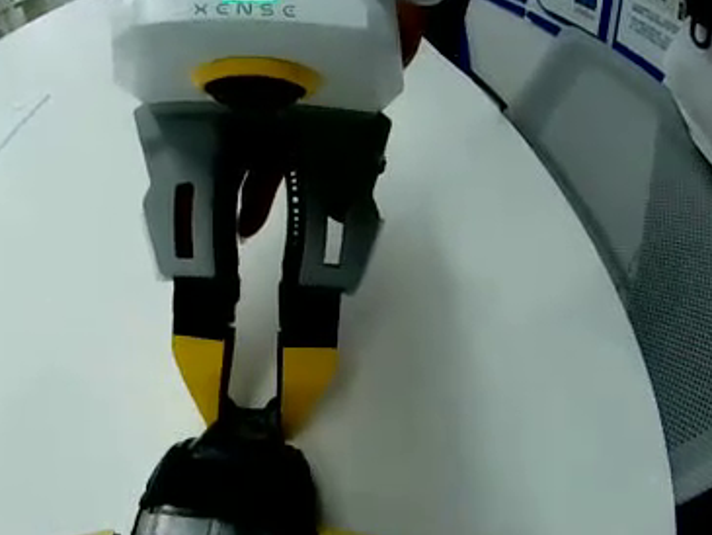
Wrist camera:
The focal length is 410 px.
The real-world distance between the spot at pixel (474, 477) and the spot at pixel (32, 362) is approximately 237 mm.
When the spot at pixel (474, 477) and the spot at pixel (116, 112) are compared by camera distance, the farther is the spot at pixel (116, 112).
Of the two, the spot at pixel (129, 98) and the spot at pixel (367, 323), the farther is the spot at pixel (129, 98).
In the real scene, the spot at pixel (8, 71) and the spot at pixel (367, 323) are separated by 818 mm, point to point.
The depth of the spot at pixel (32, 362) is 166 mm.
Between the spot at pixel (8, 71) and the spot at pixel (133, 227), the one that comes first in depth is the spot at pixel (133, 227).
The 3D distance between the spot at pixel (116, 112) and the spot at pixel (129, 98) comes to 36 mm.
